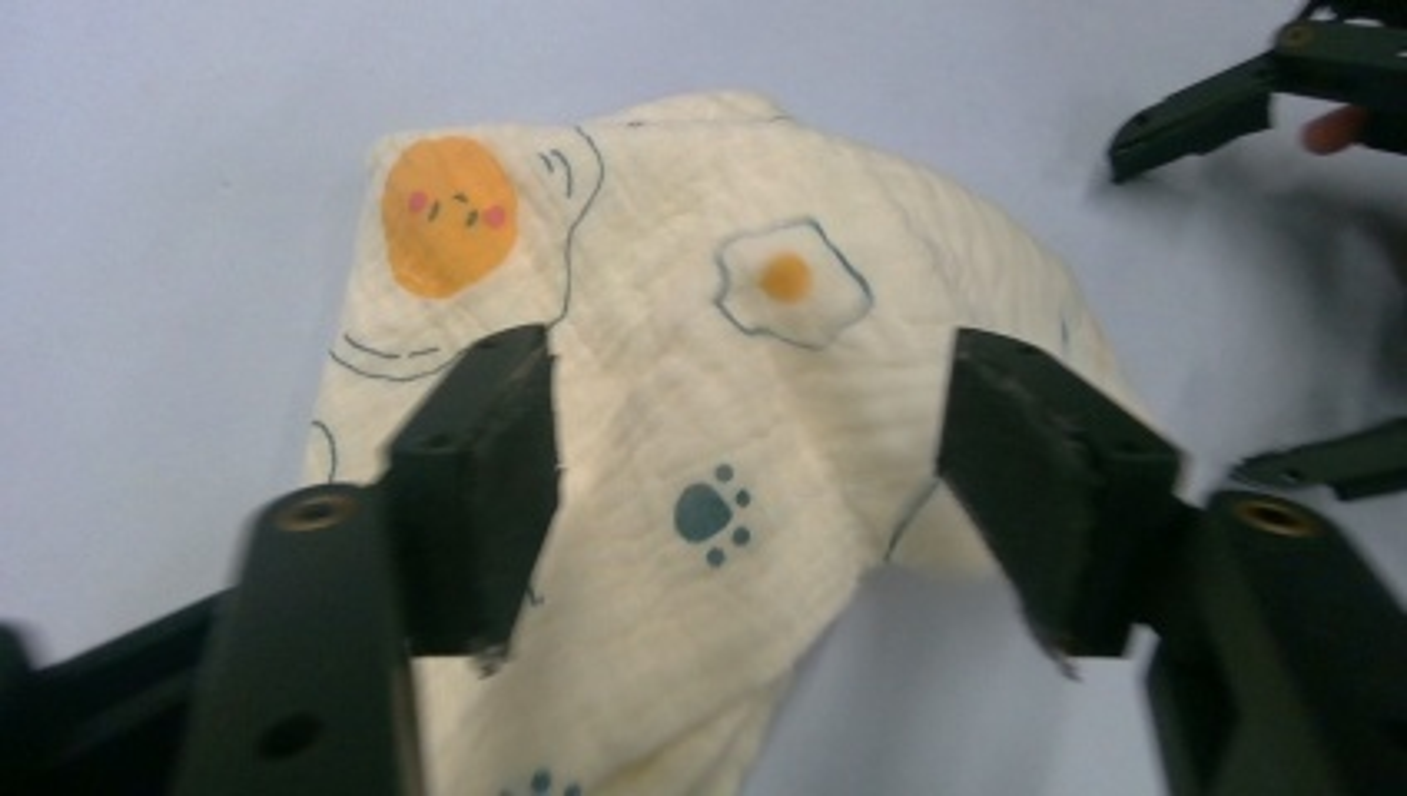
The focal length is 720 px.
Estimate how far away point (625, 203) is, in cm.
17.6
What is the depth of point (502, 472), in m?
0.084
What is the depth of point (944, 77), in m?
0.225
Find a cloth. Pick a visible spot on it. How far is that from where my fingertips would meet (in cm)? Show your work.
Where the fingertips would meet: at (767, 411), depth ≈ 11.2 cm
Cloth: at (754, 266), depth ≈ 16.8 cm
Ahead = object depth - fingertip depth = 16.8 - 11.2 = 5.6 cm
Right of the fingertips ≈ 0.2 cm
Down from the fingertips ≈ -3.3 cm
Total distance = √(ahead² + right² + down²) = √(5.6² + 0.2² + (-3.3)²) = 6.5 cm
